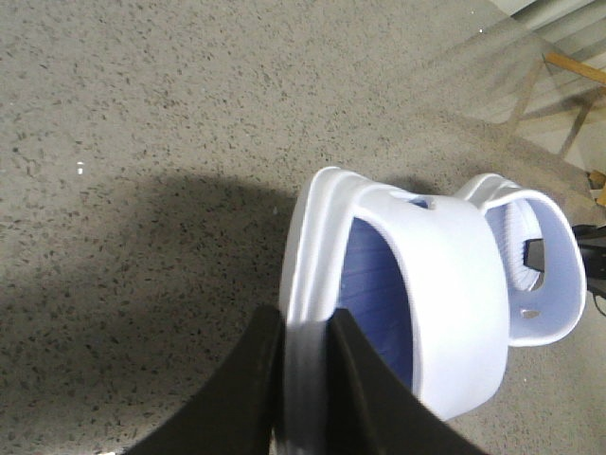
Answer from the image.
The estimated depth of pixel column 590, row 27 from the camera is 86 cm.
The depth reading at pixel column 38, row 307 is 17 cm.
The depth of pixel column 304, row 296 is 11 cm.
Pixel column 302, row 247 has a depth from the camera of 12 cm.
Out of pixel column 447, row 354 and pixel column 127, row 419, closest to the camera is pixel column 447, row 354.
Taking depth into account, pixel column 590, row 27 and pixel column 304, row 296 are 97 cm apart.
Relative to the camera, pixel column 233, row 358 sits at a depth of 9 cm.
